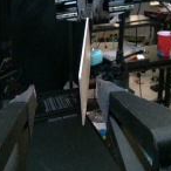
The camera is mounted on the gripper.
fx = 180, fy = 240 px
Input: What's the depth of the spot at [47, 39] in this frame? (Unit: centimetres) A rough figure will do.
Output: approximately 86 cm
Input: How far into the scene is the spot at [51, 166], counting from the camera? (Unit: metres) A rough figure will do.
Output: approximately 0.54 m
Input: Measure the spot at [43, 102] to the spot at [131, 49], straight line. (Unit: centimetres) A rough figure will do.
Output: approximately 64 cm
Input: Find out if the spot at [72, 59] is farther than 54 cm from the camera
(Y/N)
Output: Y
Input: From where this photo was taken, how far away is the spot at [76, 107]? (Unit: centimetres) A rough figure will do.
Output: approximately 79 cm
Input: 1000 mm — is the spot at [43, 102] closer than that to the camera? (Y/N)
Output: Y
